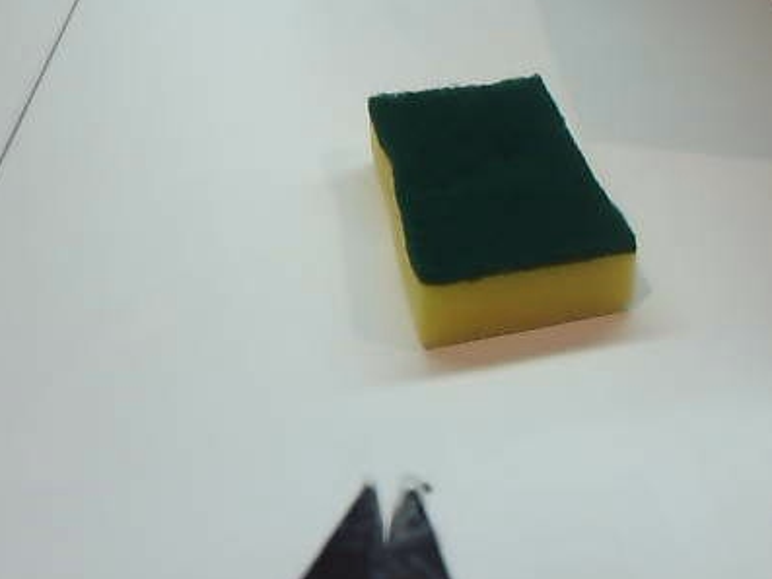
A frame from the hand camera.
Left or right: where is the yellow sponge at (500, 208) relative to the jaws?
right
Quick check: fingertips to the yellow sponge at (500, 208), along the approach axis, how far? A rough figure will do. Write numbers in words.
eighteen centimetres
